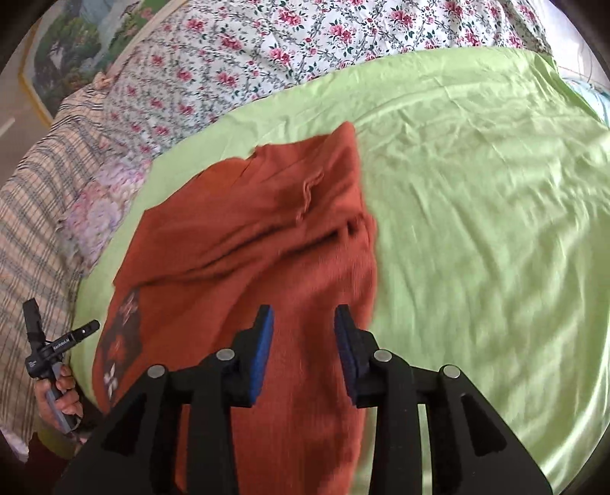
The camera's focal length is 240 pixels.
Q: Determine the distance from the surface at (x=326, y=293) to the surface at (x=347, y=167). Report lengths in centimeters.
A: 13.7
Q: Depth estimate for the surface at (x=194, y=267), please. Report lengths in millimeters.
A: 254
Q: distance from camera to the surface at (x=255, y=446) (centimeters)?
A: 11.3
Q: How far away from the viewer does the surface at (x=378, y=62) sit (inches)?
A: 13.4
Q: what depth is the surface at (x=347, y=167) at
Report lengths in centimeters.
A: 22.9
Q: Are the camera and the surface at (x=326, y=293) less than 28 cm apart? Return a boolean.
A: True
